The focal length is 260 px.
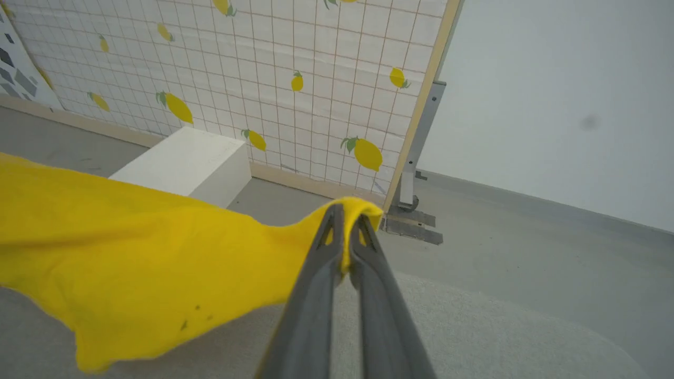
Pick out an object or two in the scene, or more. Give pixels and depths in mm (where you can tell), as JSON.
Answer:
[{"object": "white box", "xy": [185, 163], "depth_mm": 697}, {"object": "garment", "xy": [131, 258]}, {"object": "plain pale wall", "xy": [553, 104], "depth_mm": 649}, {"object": "lemon-patterned grid panel", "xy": [295, 79], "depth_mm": 628}]

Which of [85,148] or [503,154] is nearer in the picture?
[503,154]

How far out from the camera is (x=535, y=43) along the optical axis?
58.0 centimetres

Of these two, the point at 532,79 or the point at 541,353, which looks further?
the point at 532,79

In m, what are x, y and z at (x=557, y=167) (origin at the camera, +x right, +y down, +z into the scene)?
(0.641, -0.064, 0.755)

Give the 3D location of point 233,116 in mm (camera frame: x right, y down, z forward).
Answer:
(-301, -210, 746)

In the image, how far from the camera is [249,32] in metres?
0.584

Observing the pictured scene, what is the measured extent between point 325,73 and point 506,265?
2.301 feet

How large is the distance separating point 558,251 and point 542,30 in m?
0.611

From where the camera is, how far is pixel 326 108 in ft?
2.150

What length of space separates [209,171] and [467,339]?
659 millimetres

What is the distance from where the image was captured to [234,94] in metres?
0.701

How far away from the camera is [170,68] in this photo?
699 millimetres

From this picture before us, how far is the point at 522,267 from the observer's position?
71.8 cm

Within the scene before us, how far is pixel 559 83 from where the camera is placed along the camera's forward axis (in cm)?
61.7

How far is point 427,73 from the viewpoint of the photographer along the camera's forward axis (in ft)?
1.789

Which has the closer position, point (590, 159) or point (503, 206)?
point (590, 159)

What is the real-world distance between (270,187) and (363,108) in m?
0.424
